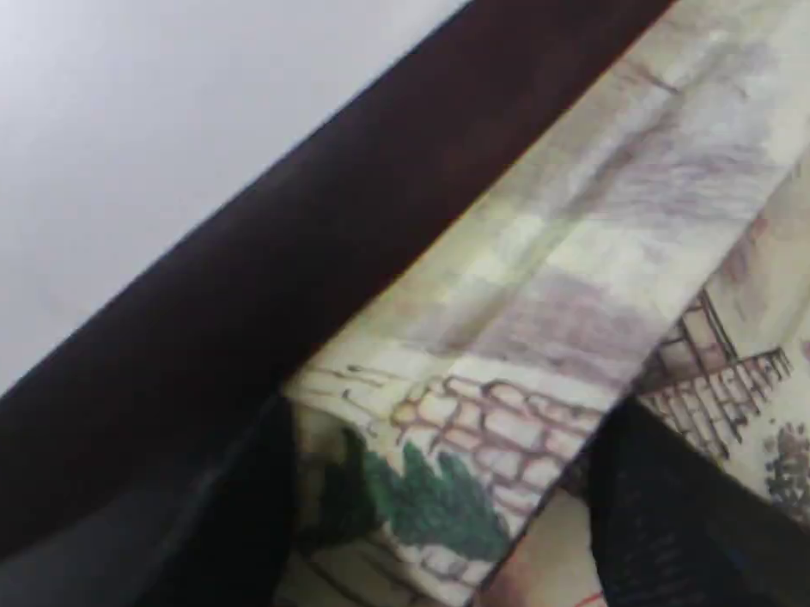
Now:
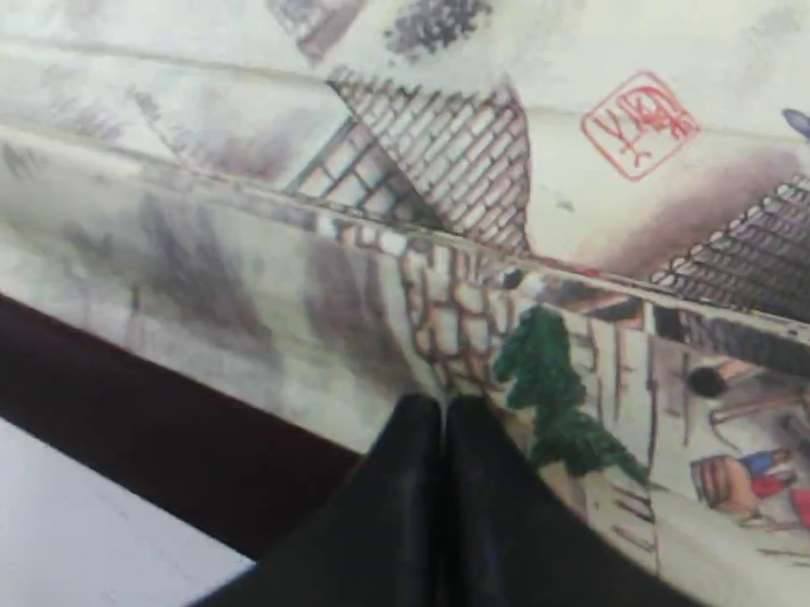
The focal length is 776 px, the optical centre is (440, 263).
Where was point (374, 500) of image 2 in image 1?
on the gripper
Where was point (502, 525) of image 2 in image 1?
on the gripper
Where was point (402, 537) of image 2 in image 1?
on the gripper
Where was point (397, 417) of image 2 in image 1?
on the gripper
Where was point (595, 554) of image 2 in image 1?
on the gripper
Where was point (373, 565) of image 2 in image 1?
on the gripper
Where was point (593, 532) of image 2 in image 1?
on the gripper
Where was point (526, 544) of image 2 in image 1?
on the gripper
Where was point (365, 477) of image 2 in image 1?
on the gripper
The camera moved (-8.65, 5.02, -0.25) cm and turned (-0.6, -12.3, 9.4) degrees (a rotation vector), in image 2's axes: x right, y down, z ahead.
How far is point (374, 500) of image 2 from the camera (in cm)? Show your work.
In image 1: it moves with the camera, so can't triangulate
Depth by eye ≈ 8.2 cm
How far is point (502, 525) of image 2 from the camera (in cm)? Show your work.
In image 1: it moves with the camera, so can't triangulate
Depth by eye ≈ 7.8 cm
